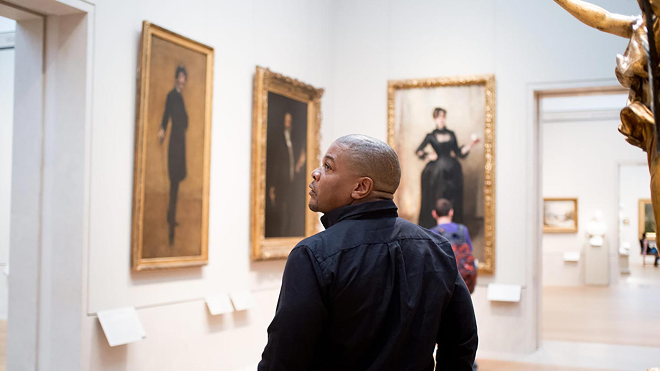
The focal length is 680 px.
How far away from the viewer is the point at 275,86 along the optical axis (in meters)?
10.6

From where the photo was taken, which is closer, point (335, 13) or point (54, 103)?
point (54, 103)

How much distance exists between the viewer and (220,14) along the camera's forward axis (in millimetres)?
9492

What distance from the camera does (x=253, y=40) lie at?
1030 cm

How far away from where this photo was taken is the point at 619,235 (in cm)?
2716

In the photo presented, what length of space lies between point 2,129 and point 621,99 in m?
20.7

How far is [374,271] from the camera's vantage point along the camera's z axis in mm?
2980

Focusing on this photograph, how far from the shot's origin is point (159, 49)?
810 cm

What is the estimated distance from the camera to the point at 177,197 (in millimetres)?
8383

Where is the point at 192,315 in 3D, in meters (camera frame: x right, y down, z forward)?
(-1.76, 1.67, 8.73)

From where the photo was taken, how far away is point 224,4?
9602 millimetres

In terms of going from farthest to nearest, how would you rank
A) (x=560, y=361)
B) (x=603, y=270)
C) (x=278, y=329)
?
(x=603, y=270)
(x=560, y=361)
(x=278, y=329)

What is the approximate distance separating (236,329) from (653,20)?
7.70 m

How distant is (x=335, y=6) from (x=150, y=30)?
19.0 ft

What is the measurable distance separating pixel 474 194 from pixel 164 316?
19.5 ft

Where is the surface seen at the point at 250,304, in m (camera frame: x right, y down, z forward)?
(-1.15, 1.72, 9.87)

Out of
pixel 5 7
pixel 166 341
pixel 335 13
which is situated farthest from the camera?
pixel 335 13

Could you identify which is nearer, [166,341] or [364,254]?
[364,254]

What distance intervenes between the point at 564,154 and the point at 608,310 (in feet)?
34.7

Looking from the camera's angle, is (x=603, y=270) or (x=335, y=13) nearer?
(x=335, y=13)

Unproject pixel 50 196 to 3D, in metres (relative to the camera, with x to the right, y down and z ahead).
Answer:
(-2.95, 0.12, 7.20)

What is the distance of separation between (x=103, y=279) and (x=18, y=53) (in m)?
2.61

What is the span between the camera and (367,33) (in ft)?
41.8
